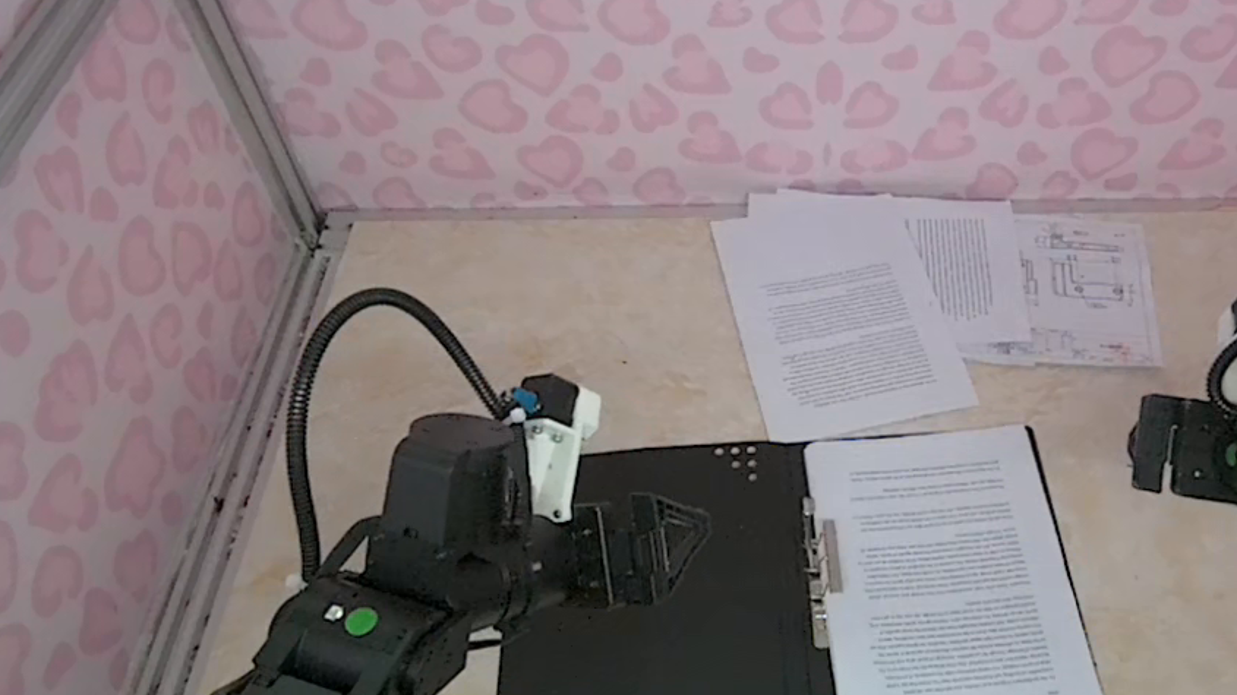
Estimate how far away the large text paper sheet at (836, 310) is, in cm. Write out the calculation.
Physical size: about 22.0 cm
Opposite edges: (735, 333), (936, 287)
Size in the image = sqrt((936 - 735)^2 + (333 - 287)^2) = 206 px
Focal length: about 1100 px
Depth = focal length * physical size / size in the image = 1100 * 22.0 / 206 = 117.5 cm
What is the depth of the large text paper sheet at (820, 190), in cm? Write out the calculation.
Physical size: about 15.8 cm
Opposite edges: (751, 190), (890, 190)
Size in the image = 890 - 751 = 139 px
Depth = focal length * physical size / size in the image = 1100 * 15.8 / 139 = 125.0 cm
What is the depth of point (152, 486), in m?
1.00
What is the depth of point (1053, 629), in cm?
91.8
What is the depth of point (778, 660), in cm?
90.0
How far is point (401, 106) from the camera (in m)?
1.16
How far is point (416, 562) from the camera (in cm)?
58.1
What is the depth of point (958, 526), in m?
0.98
